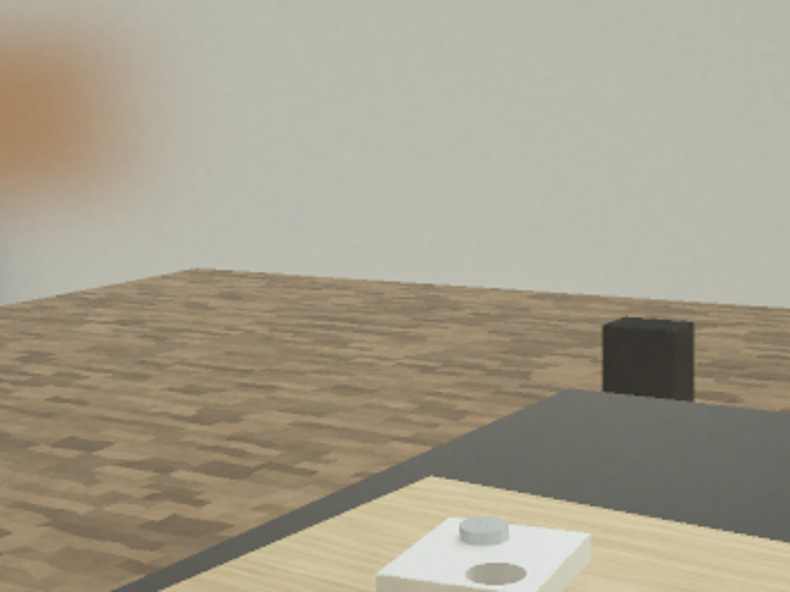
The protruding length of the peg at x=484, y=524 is 0.008 meters.
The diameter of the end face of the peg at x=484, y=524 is 0.028 meters.
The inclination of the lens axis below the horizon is 9 deg.
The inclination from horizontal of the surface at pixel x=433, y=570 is 1 deg.
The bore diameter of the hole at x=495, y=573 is 0.033 meters.
